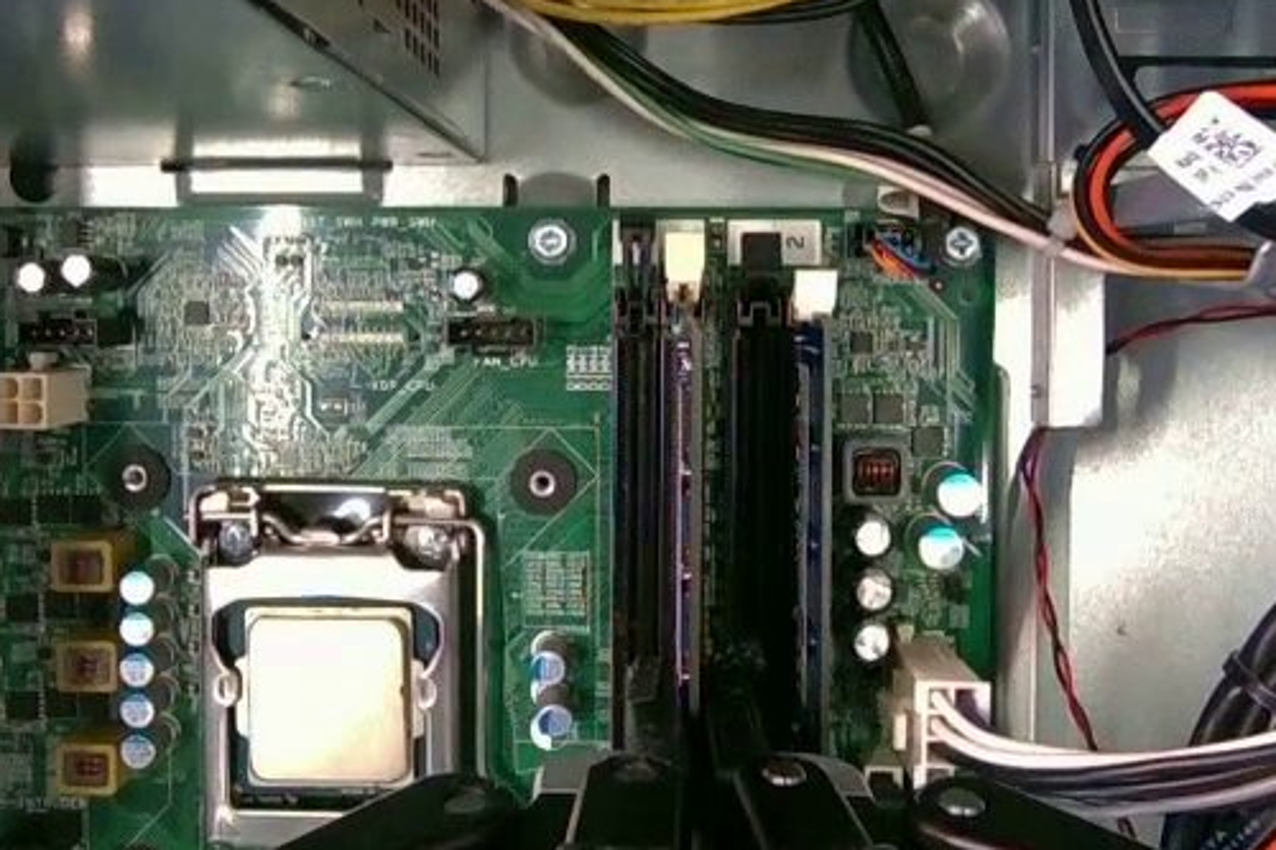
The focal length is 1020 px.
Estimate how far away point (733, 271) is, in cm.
16.7
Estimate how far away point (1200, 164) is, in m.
0.12
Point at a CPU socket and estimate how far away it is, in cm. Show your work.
Location: (340, 590)
Edges: (202, 664), (486, 664)
Apparent size = 486 - 202 = 284 px
Actual size ≈ 5.0 cm
Distance from the camera = focal length * actual size / apparent size = 1020 * 5.0 / 284 = 18.0 cm
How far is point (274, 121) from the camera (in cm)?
14.4
